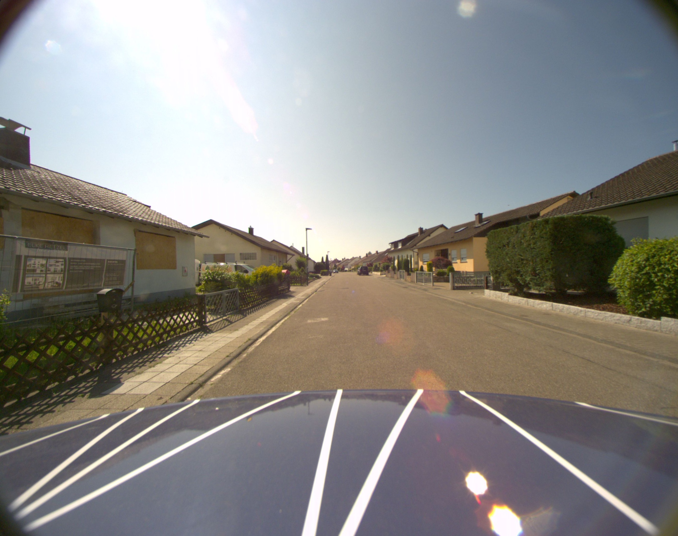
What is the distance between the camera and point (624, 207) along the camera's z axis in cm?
908

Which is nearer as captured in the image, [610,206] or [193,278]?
[610,206]

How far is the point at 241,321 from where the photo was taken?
25.0 ft

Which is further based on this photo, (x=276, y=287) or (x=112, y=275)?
(x=276, y=287)

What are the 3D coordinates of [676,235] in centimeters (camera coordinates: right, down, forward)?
(1202, -127, 852)

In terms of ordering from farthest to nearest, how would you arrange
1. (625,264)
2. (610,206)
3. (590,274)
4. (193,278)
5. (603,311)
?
(193,278)
(610,206)
(590,274)
(603,311)
(625,264)

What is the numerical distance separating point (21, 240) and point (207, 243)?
1895 cm

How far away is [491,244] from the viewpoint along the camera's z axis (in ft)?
34.3

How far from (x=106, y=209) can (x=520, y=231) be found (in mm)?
15485

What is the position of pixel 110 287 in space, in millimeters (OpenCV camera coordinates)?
(-5184, 379, 5374)

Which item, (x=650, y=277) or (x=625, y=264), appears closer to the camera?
(x=650, y=277)

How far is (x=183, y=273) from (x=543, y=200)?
28410 millimetres

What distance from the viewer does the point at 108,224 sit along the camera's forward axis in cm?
861

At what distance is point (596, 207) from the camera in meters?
9.96

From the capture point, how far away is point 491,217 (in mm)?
26414

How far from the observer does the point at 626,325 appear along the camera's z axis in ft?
18.0

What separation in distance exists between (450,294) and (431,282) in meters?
4.58

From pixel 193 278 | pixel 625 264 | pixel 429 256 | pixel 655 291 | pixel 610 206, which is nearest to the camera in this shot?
pixel 655 291

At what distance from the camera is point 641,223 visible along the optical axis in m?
9.47

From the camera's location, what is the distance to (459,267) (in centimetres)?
2436

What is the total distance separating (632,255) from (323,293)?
13.1 meters

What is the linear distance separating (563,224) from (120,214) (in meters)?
15.6

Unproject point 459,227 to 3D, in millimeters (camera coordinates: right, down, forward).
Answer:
(15065, -5387, 30067)
